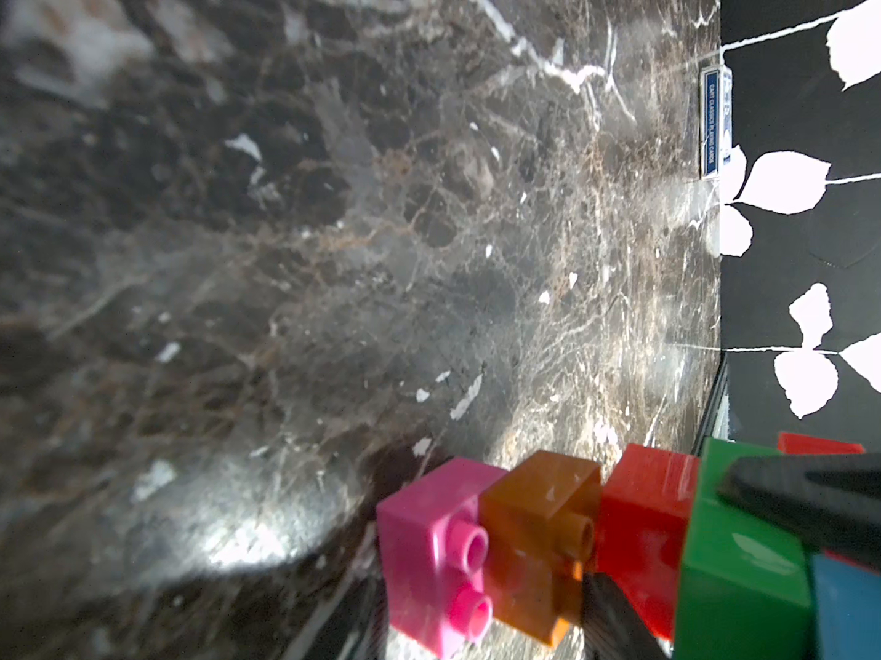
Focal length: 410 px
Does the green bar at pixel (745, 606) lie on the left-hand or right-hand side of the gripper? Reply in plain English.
Horizontally, the green bar at pixel (745, 606) is offset from the gripper to the right.
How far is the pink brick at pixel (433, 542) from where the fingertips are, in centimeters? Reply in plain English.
The pink brick at pixel (433, 542) is located 1.6 cm from the end effector's fingertips.
